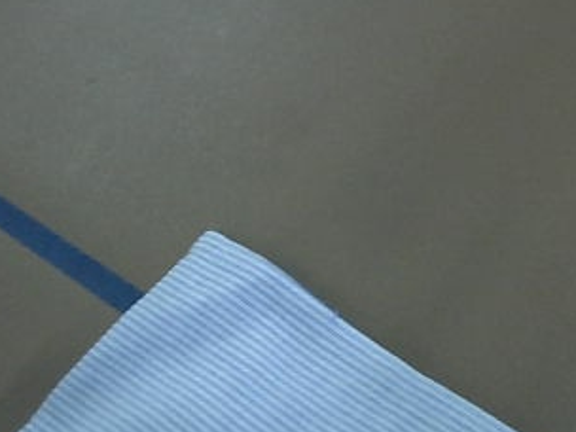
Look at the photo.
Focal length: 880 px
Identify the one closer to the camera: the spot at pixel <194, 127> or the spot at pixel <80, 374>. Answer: the spot at pixel <80, 374>
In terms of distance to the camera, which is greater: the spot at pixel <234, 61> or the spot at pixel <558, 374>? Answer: the spot at pixel <234, 61>
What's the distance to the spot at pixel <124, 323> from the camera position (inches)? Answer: roughly 10.6 in
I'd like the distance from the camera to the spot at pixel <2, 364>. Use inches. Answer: roughly 11.0 in
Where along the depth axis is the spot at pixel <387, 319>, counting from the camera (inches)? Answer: roughly 10.5 in
